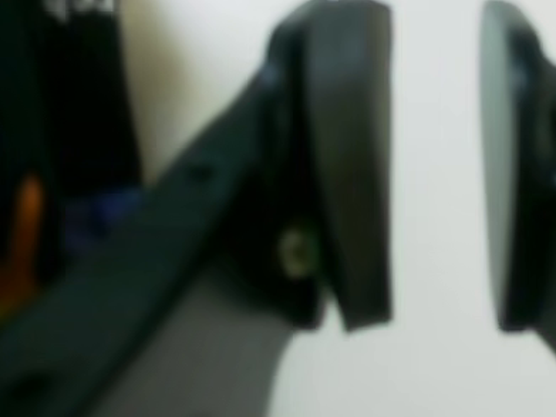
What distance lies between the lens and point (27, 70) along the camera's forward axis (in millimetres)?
202

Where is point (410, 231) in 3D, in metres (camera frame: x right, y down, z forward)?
(0.035, 0.006, 0.203)

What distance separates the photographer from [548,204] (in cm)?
8.5

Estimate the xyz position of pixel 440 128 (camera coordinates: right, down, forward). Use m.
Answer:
(0.044, -0.021, 0.206)

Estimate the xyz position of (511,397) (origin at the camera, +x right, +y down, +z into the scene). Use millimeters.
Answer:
(58, 47, 192)

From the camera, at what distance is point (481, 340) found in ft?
0.64

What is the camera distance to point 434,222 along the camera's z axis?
0.20 m

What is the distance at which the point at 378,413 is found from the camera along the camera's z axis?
0.640 feet

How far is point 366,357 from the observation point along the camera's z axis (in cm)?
19.8

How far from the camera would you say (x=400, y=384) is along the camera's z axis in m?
0.20

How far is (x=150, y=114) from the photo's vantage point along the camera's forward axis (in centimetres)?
20.7

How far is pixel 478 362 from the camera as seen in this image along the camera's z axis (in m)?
0.19
